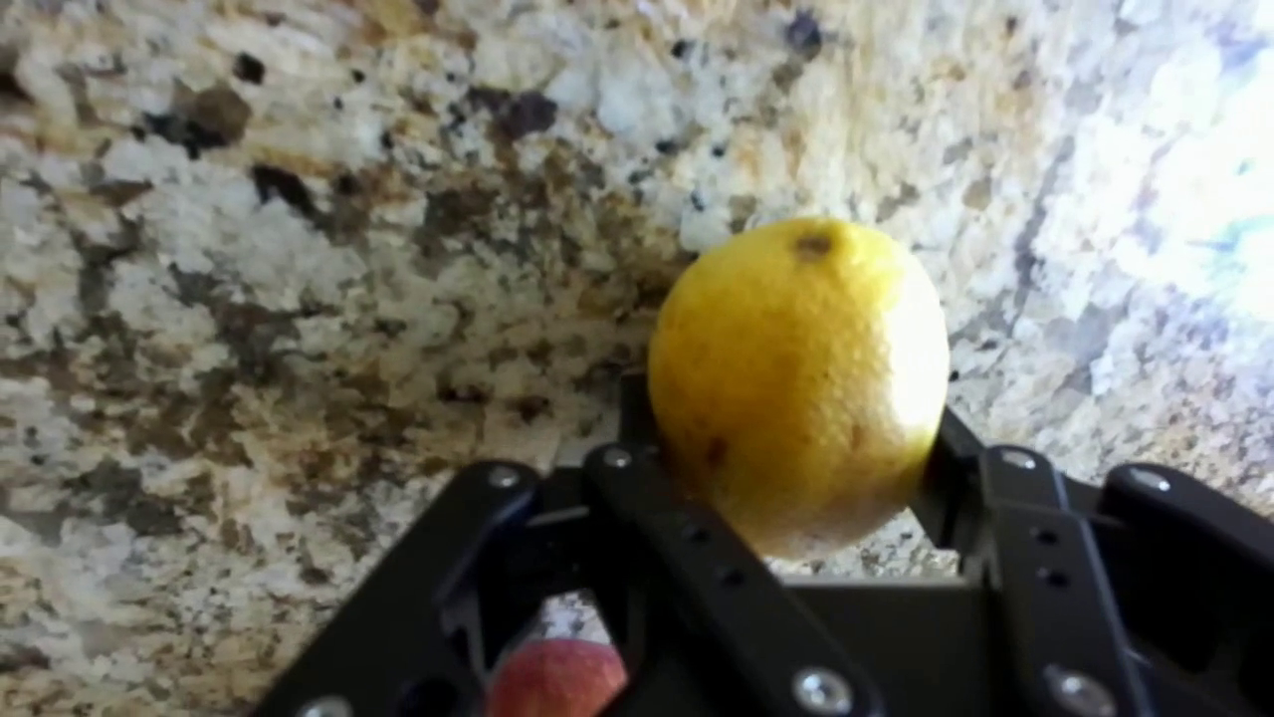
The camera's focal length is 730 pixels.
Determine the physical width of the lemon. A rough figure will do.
6 centimetres
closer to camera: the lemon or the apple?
The lemon
